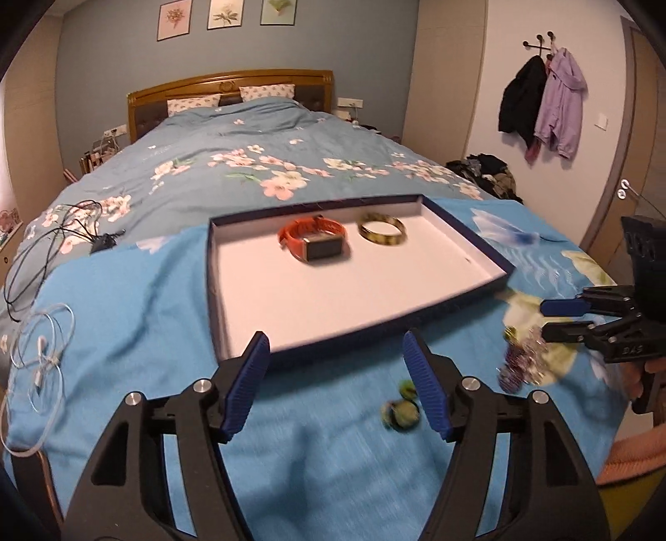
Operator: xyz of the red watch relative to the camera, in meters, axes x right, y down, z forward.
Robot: (-0.018, -0.026, 0.250)
